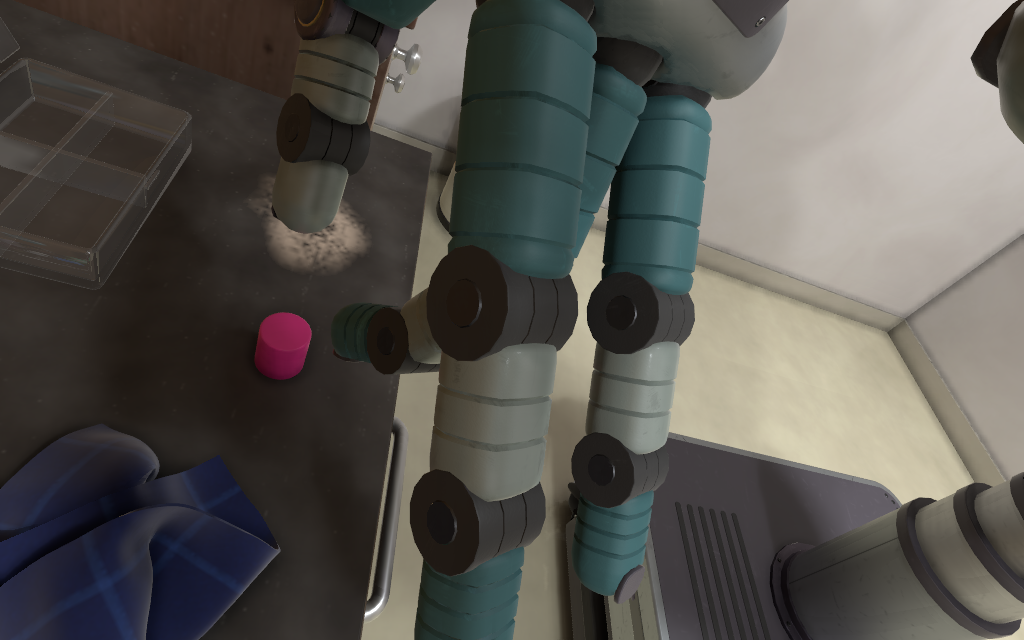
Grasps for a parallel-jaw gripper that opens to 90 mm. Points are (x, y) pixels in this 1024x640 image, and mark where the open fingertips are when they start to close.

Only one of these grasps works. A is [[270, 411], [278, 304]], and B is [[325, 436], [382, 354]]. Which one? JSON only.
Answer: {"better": "A", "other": "misses"}

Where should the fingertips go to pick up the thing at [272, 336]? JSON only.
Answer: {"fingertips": [[231, 346], [325, 362]]}

